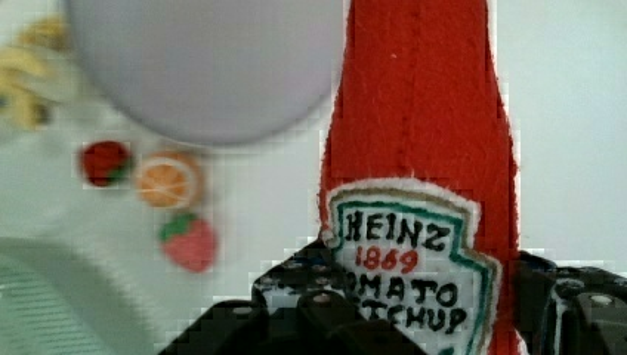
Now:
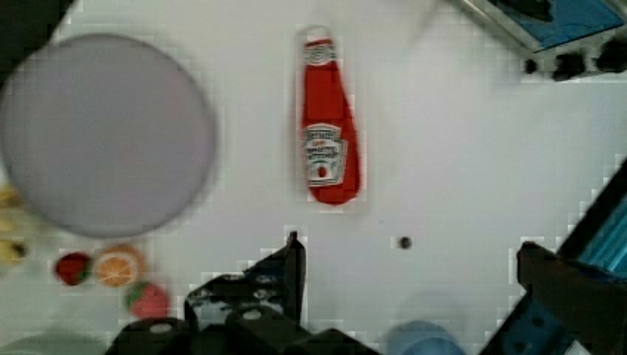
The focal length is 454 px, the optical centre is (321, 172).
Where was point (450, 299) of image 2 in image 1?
out of view
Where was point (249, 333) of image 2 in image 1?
on the gripper
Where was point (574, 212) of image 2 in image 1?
out of view
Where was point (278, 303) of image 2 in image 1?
on the gripper
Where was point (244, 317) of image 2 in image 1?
on the gripper
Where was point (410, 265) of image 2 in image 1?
out of view
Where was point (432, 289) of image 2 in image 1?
out of view
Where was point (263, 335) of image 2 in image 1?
on the gripper
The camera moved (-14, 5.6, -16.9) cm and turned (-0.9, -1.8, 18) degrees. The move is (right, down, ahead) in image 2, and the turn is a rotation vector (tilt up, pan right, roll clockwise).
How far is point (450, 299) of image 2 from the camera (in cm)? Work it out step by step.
Same point in image 1: out of view, so can't triangulate
Depth ≈ 49.7 cm
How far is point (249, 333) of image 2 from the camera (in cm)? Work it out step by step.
Same point in image 1: it moves with the camera, so can't triangulate
Depth ≈ 9.4 cm
